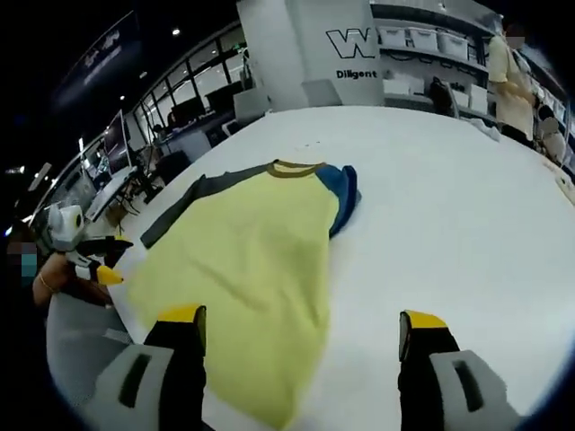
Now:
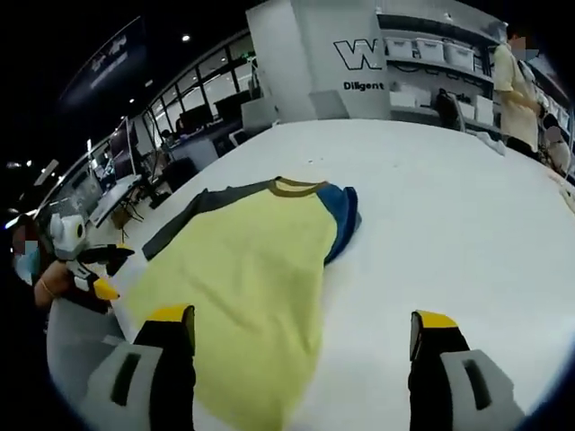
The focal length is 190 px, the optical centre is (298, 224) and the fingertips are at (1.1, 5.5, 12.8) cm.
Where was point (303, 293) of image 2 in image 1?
[309, 265]
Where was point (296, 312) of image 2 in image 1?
[302, 284]
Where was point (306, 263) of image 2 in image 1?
[311, 236]
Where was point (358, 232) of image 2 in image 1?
[359, 208]
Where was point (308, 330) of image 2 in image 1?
[316, 302]
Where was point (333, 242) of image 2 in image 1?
[336, 217]
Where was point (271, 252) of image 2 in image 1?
[274, 230]
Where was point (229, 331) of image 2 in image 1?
[235, 311]
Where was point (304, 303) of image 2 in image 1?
[310, 277]
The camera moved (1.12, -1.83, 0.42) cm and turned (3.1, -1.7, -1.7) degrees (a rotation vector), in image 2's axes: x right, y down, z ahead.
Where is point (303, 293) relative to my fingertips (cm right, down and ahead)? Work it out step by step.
Same point in image 1: (309, 265)
Lens distortion: too large to triangulate
Depth by eye ≈ 19.6 cm
Right of the camera ≈ 0.5 cm
Down from the camera ≈ 7.4 cm
From the fingertips = (right, down, depth) - fingertips = (0.5, 7.4, 19.6) - (1.1, 5.5, 12.8) = (-0.6, 1.9, 6.8) cm
Would the fingertips close on that exact spot? no
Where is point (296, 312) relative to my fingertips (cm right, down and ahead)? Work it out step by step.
Same point in image 1: (302, 284)
Lens distortion: too large to triangulate
Depth by eye ≈ 19.0 cm
Right of the camera ≈ -0.3 cm
Down from the camera ≈ 9.4 cm
From the fingertips = (right, down, depth) - fingertips = (-0.3, 9.4, 19.0) - (1.1, 5.5, 12.8) = (-1.4, 3.9, 6.2) cm
Would the fingertips close on that exact spot? no
